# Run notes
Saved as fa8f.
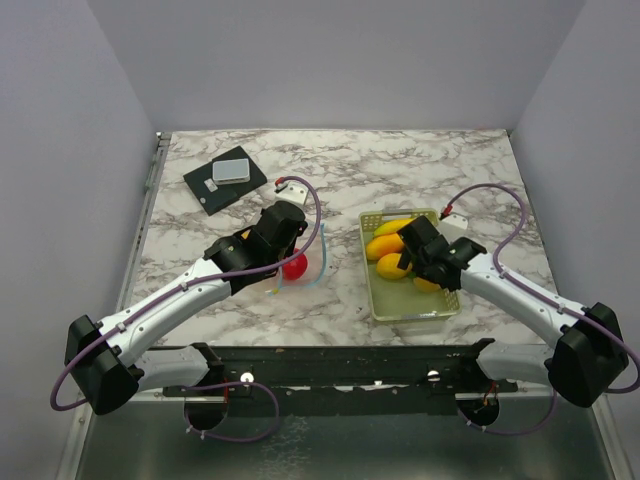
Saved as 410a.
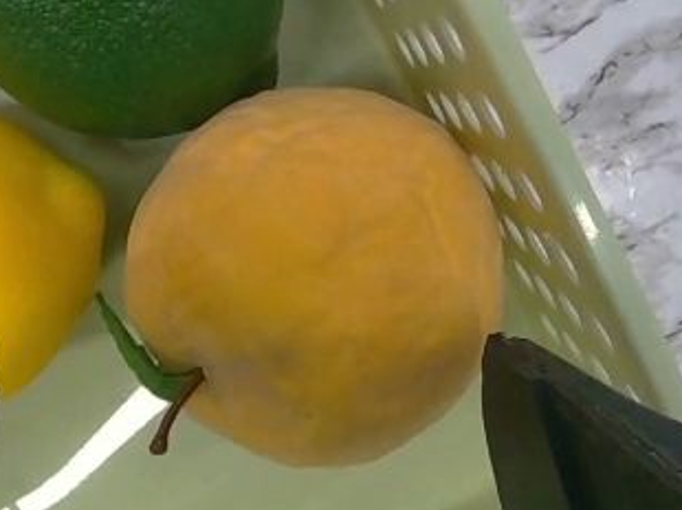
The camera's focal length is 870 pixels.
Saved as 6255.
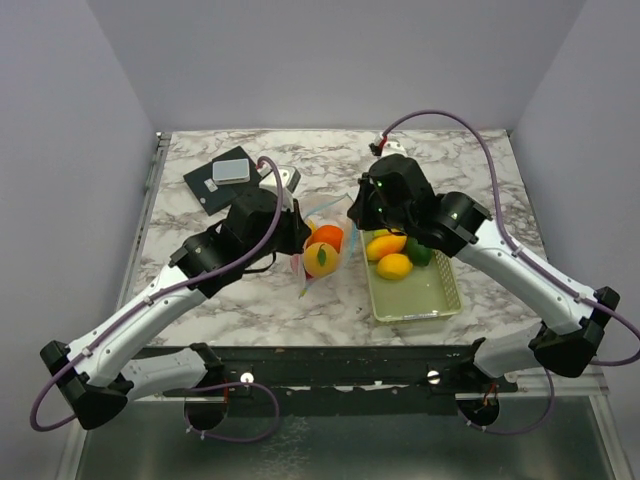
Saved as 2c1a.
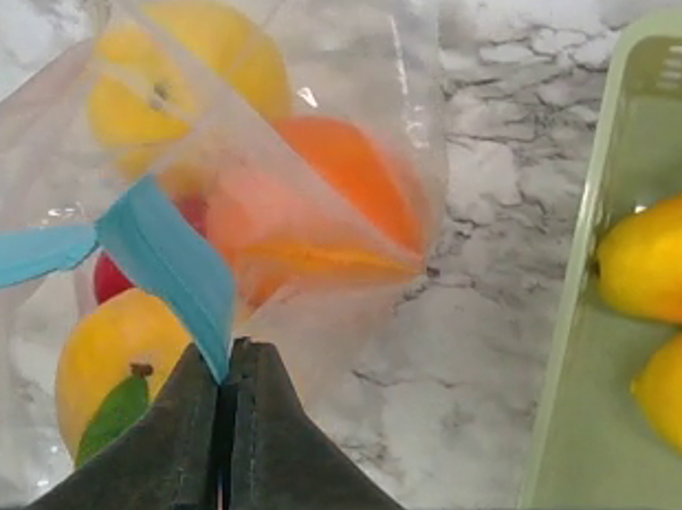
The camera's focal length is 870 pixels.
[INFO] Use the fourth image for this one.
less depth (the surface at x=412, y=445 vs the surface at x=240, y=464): The surface at x=240, y=464.
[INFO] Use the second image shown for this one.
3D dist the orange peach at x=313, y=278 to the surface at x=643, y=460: 7 cm.
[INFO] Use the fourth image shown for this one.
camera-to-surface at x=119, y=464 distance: 9 cm.
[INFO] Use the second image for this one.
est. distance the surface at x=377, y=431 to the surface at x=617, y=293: 5 cm.
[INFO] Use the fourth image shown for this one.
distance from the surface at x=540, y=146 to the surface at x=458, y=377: 12 cm.
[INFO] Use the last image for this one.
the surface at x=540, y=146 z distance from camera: 41 cm.
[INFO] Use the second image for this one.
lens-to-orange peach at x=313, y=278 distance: 14 cm.
